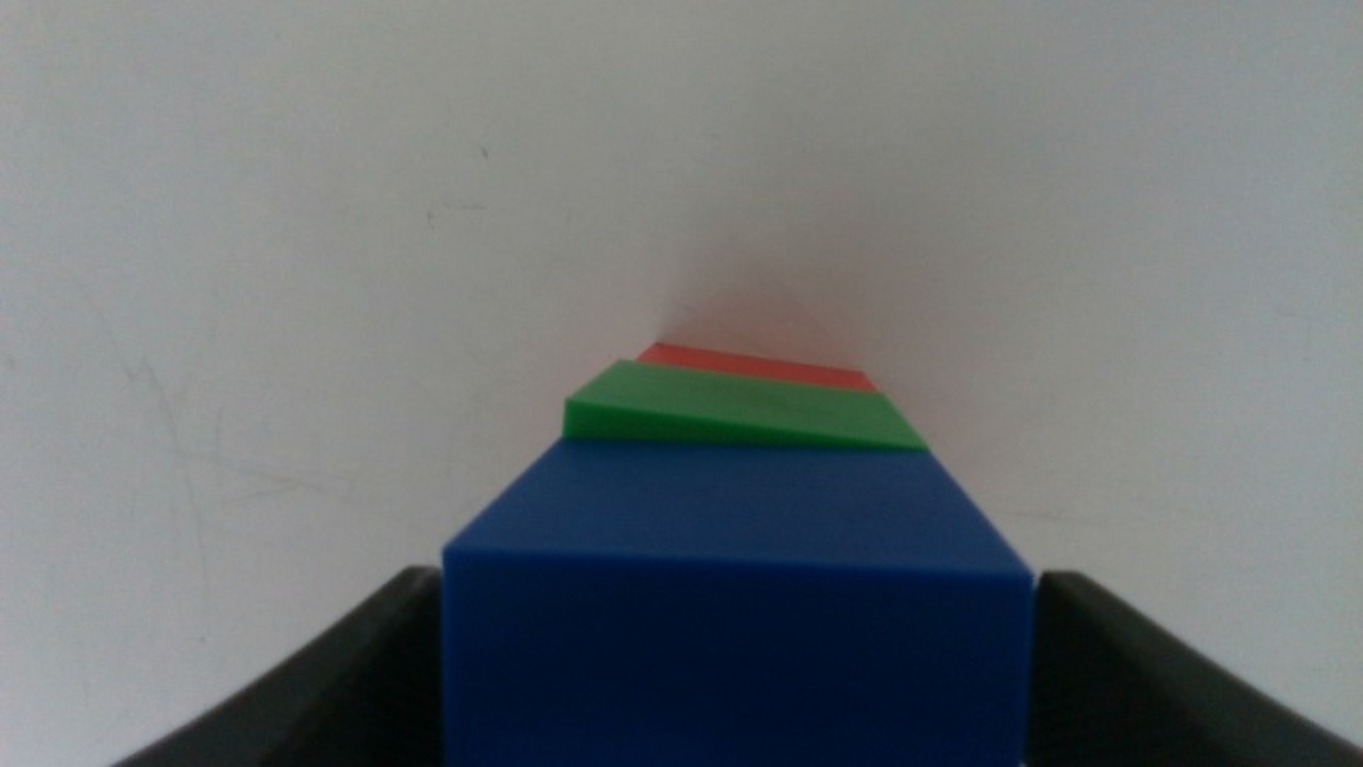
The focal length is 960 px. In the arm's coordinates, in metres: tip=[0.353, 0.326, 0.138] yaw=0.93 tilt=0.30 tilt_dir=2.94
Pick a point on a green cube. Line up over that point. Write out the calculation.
Green cube: at (744, 410)
Going straight down, the gripper lands at: (735, 638)
Offset right in the image: about -0.002 m
Offset up in the image: about 0.023 m
Image right, in the arm's axes = (cos(yaw), sin(yaw)) = (cos(0.93), sin(0.93)) = (0.598, 0.802)
Image up, in the arm's axes = (-sin(yaw), cos(yaw)) = (-0.802, 0.598)
Move = offset right * image right + offset up * image up = -0.002 * (0.598, 0.802) + 0.023 * (-0.802, 0.598) = (-0.020, 0.012) m
Target = tip + move = (0.353, 0.326) + (-0.020, 0.012) = (0.333, 0.338) m
Length of the move = sqrt((-0.020)^2 + 0.012^2) = 0.023 m
Lined up before moving (within 0.02 m)? 0.023 >= 0.02, so no
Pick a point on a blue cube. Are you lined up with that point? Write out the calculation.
Blue cube: at (733, 618)
Going straight down, the gripper lands at: (735, 638)
Offset right in the image: about 0.002 m
Offset up in the image: about 0.010 m
Image right, in the arm's axes = (cos(yaw), sin(yaw)) = (cos(0.93), sin(0.93)) = (0.598, 0.802)
Image up, in the arm's axes = (-sin(yaw), cos(yaw)) = (-0.802, 0.598)
Move = offset right * image right + offset up * image up = 0.002 * (0.598, 0.802) + 0.010 * (-0.802, 0.598) = (-0.007, 0.008) m
Target = tip + move = (0.353, 0.326) + (-0.007, 0.008) = (0.346, 0.334) m
Length of the move = sqrt((-0.007)^2 + 0.008^2) = 0.011 m
Lined up (within 0.02 m)? 0.011 < 0.02, so yes
